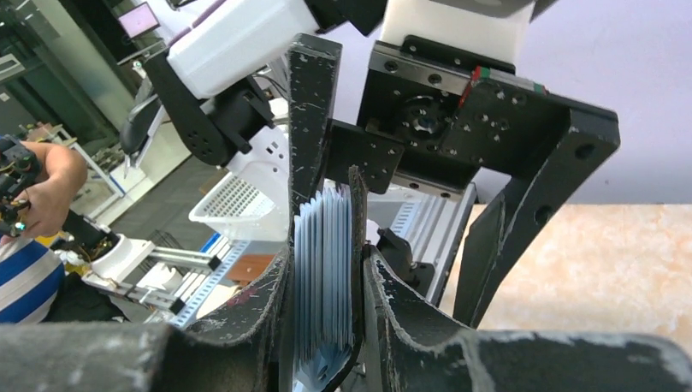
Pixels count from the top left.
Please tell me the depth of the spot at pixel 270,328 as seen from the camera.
7.1 centimetres
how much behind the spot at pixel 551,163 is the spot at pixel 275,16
11.8 centimetres
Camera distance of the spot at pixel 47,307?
84.4 centimetres
